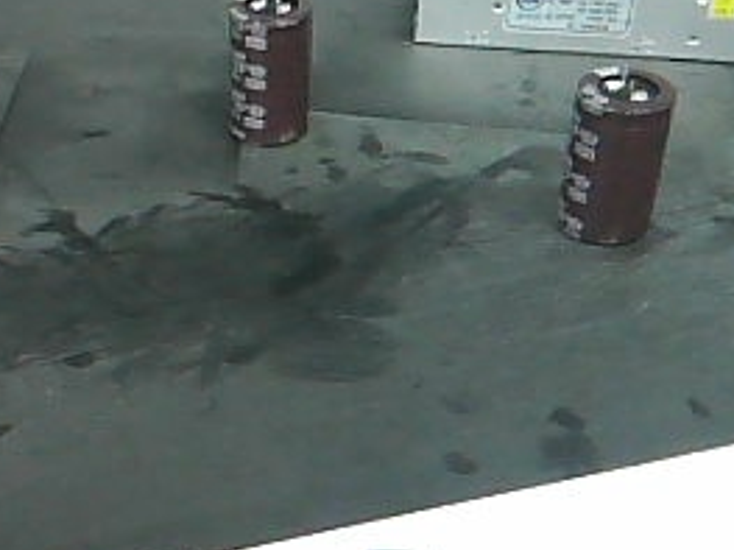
Operator: How much distance separates the camera from the surface at (478, 515) (cm)? Answer in JSON.
Robot: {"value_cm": 33.4}
Operator: Is the surface at (1, 71) farther from the camera than the surface at (386, 330), or is it the other way around? Answer in JSON.
Robot: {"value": "surface at (1, 71)"}
Operator: Quick one: depth of the surface at (590, 350) (cm)? Answer in JSON.
Robot: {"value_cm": 42.5}
Operator: Compute the depth of the surface at (280, 291) in camera coordinates. I need it in cm. Answer in JSON.
Robot: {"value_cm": 44.2}
Operator: What's the depth to the surface at (590, 294) (cm)? Answer in JSON.
Robot: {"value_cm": 44.9}
Operator: Find the distance between the surface at (1, 71) and the surface at (590, 350). I need it in cm. Answer in JSON.
Robot: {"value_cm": 27.8}
Operator: how far between the surface at (478, 515) and the surface at (280, 291)
I need it in cm. Answer in JSON.
Robot: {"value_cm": 13.1}
